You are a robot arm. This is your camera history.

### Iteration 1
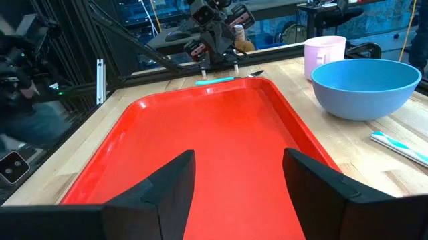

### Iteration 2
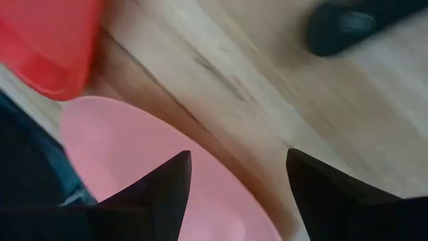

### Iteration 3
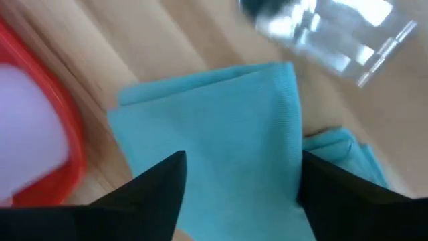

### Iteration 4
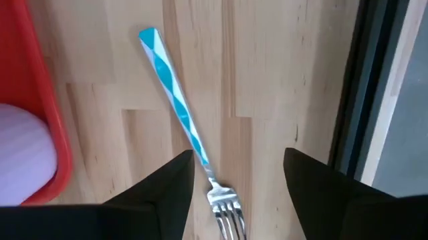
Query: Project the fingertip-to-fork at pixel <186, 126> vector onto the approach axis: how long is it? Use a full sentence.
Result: The remaining forward travel before the fingers are even with the fork at pixel <186, 126> is 0.072 metres.
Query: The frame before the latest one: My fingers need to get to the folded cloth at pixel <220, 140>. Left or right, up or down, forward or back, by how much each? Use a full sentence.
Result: To touch the folded cloth at pixel <220, 140>, the robot must shift its gripper 0.008 metres to the left, 0.006 metres up and 0.008 metres forward.
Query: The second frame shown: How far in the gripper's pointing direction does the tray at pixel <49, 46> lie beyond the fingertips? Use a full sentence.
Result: The tray at pixel <49, 46> lies ahead of the gripper tips, along the gripper axis, by 0.088 metres.
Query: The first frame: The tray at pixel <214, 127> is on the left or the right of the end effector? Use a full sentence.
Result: Aligning the TCP with the tray at pixel <214, 127> requires a shift to the left.
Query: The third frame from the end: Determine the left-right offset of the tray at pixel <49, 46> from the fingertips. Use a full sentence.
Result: Laterally, the tray at pixel <49, 46> lies away from the gripper tips by 0.147 metres to the left.
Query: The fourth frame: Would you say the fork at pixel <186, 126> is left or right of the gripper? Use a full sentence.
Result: To reach the fork at pixel <186, 126>, the hand has to go left.
